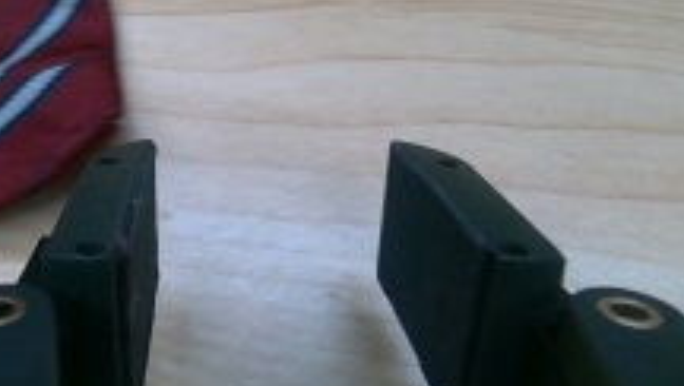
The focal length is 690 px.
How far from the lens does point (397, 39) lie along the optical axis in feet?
0.49

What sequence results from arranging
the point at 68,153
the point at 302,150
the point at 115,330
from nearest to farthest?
the point at 115,330 < the point at 68,153 < the point at 302,150

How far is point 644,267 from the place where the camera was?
0.432ft

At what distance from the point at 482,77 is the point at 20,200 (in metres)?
0.10

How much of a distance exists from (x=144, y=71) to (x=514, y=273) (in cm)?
9.3

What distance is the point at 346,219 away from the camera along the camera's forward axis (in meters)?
0.13

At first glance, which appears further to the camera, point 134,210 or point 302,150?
point 302,150

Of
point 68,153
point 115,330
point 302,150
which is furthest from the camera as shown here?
point 302,150

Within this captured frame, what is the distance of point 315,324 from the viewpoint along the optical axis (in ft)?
0.39

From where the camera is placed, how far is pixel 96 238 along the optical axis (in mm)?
70

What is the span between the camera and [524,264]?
74 mm

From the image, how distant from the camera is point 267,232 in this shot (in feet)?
0.41

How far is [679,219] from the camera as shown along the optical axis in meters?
0.14

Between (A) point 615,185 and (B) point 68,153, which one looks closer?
(B) point 68,153

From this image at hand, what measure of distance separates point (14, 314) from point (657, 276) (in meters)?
0.11

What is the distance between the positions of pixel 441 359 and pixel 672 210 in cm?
7.4

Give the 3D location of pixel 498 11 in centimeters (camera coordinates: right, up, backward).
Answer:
(3.3, 4.0, -15.8)

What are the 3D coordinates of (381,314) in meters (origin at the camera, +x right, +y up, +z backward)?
(0.006, -0.021, -0.120)

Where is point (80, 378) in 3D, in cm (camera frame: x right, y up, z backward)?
(-2.8, -2.0, -7.0)

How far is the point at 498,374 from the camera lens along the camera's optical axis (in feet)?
0.26

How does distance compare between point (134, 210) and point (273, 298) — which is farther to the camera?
point (273, 298)

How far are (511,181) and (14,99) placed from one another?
95 millimetres

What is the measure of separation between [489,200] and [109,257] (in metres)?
0.04
